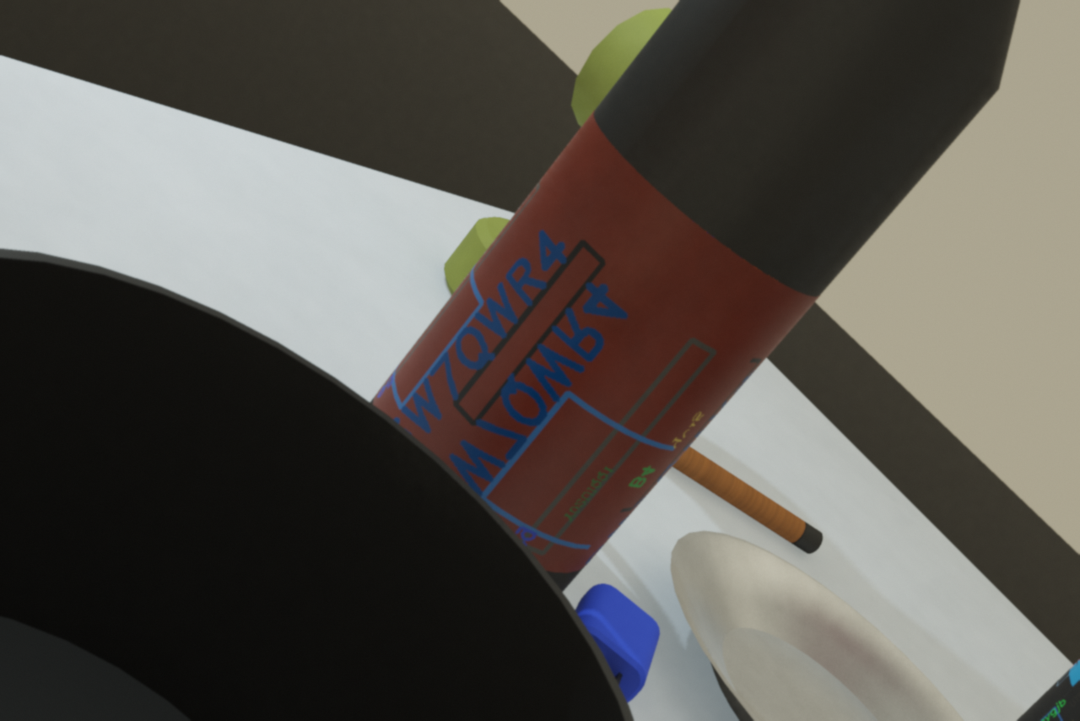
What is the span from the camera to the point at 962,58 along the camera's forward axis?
404 millimetres

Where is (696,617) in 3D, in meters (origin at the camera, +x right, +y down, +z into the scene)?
(0.060, 0.099, 0.583)

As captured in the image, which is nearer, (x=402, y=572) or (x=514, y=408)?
(x=402, y=572)

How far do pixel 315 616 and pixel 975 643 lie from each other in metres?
0.59

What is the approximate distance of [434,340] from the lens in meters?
0.47

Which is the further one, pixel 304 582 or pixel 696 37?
pixel 696 37

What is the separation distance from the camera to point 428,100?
3.93 m

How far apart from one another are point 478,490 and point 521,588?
0.12 m

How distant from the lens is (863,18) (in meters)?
0.40

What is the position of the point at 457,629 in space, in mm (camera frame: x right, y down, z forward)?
(-18, 60, 337)

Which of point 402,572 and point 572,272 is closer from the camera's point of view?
point 402,572

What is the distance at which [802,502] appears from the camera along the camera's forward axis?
849mm

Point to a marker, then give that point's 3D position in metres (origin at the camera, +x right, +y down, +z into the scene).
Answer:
(749,501), at (0.105, 0.070, 0.760)

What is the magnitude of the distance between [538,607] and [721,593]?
1.044 ft

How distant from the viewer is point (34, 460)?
0.33m

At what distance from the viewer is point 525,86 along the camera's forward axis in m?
4.95

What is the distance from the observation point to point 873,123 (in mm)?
408

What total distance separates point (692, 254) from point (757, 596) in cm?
27.3
